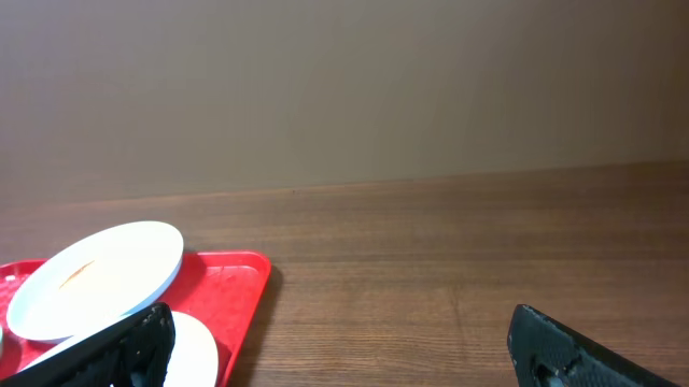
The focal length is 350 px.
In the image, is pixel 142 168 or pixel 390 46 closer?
pixel 390 46

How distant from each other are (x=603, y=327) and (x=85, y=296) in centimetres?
53.0

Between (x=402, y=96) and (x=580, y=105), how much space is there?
0.907 ft

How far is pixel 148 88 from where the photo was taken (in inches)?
22.70

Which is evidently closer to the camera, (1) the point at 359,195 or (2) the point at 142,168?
(1) the point at 359,195

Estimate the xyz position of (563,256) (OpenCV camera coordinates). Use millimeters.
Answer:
(246, 71, 384)

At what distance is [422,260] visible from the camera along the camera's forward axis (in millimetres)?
406

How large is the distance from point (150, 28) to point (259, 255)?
1.308 ft

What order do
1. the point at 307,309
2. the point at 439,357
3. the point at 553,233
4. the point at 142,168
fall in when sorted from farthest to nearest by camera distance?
the point at 142,168, the point at 553,233, the point at 307,309, the point at 439,357

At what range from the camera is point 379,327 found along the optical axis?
323mm

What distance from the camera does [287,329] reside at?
0.333m

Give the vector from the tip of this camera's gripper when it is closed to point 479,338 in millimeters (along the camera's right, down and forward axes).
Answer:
(120, 91, 205)

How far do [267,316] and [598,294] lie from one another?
321 millimetres

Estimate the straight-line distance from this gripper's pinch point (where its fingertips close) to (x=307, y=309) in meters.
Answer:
0.276

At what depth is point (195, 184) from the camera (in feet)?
2.136

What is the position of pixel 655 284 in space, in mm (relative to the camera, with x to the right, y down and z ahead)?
(301, 88, 331)

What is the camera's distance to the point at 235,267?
427 millimetres

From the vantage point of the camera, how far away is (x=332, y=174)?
0.622 metres

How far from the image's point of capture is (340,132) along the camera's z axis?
586 mm

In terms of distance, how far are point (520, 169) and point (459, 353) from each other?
15.92 inches

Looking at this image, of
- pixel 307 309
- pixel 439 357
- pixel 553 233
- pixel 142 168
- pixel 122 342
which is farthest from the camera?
pixel 142 168

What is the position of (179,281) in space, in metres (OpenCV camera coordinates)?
(-0.193, 0.106, 0.414)

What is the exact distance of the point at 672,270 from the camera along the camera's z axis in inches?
13.58

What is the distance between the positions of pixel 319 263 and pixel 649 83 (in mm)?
553

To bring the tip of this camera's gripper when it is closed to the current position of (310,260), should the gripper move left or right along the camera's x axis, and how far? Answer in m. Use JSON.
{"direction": "left", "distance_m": 0.038}

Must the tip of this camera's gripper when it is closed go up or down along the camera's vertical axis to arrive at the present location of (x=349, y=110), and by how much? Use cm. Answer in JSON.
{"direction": "up", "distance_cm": 16.8}
